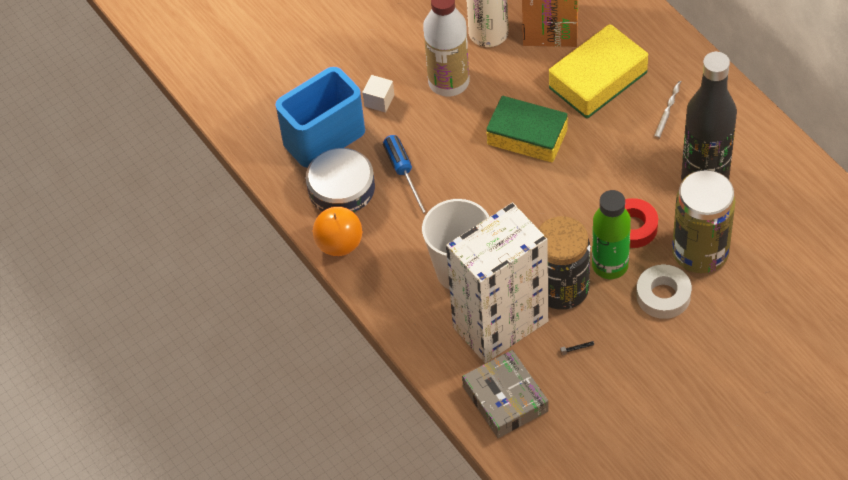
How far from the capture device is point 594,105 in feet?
8.597

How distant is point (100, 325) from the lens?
3379 millimetres

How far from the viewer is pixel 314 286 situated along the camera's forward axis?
3398 mm

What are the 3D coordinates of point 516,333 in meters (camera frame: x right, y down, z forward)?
(0.110, 0.111, 2.433)

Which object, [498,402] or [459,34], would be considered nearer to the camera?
[498,402]

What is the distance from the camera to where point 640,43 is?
2696mm

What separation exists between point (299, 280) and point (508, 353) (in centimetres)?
104.2

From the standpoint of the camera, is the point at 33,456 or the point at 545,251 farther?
the point at 33,456

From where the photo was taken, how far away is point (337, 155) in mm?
2578

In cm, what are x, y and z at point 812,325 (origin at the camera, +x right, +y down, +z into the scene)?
(46.3, 10.2, 244.2)

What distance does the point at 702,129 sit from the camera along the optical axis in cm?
244.2

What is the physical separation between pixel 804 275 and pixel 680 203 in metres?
0.196

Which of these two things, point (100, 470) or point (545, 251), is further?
point (100, 470)

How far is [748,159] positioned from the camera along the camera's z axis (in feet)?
8.472

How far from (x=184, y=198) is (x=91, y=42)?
1.322 ft

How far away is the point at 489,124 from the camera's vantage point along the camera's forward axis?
2.593 m

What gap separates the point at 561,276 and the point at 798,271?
0.995 feet
